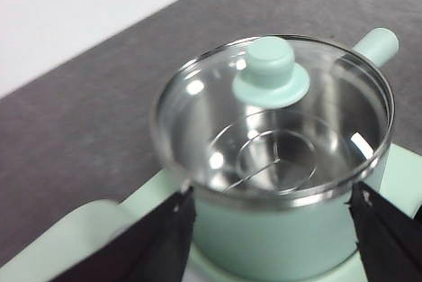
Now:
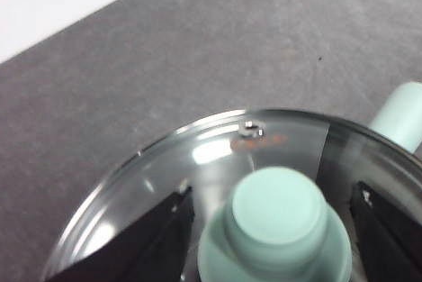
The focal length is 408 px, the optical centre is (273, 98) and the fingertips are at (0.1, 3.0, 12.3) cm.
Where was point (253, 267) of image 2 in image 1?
[257, 74]
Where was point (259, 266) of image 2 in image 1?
[260, 72]
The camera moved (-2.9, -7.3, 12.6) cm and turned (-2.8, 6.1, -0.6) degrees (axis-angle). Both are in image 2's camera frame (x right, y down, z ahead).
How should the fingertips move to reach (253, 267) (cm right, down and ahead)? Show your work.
Same point in image 1: (257, 74)
Lens distortion: small
With the camera's turn undone = (257, 74) rotated by (2.8, -6.1, 0.6) degrees = (213, 53)
Parallax in y = 53 - 267 = -214 px
Pixels from centre = 53 - 98 = -45 px
Depth = (focal length · move down - pixels from centre · move ahead) / parallax = (408 · (-7.3) - (-45) · 12.6) / (-214) = (-2978.4 - (-567)) / (-214) = -2411.4 / (-214) = 11.3 cm
Right of the camera = (x - centre x) · depth / focal length = (253 - 273) · 11.3 / 408 = -0.6 cm
Down from the camera = (y - centre y) · depth / focal length = (267 - 98) · 11.3 / 408 = 4.7 cm
From the fingertips = (right, down, depth) - fingertips = (-0.6, 4.7, 11.3) - (0.1, 3.0, 12.3) = (-0.7, 1.7, -1.0) cm
Between the fingers? maybe
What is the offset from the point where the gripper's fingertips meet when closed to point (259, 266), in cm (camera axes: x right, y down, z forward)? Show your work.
Same point in image 1: (260, 72)
Lens distortion: small
With the camera's turn undone = (260, 72) rotated by (2.8, -6.1, 0.6) degrees = (216, 51)
Parallax in y = 51 - 266 = -215 px
Pixels from centre = 51 - 98 = -47 px
Depth = (focal length · move down - pixels from centre · move ahead) / parallax = (408 · (-7.3) - (-47) · 12.6) / (-215) = (-2978.4 - (-592.2)) / (-215) = -2386.2 / (-215) = 11.1 cm
Right of the camera = (x - centre x) · depth / focal length = (259 - 273) · 11.1 / 408 = -0.4 cm
Down from the camera = (y - centre y) · depth / focal length = (266 - 98) · 11.1 / 408 = 4.6 cm
From the fingertips = (right, down, depth) - fingertips = (-0.4, 4.6, 11.1) - (0.1, 3.0, 12.3) = (-0.5, 1.6, -1.2) cm
Between the fingers? maybe
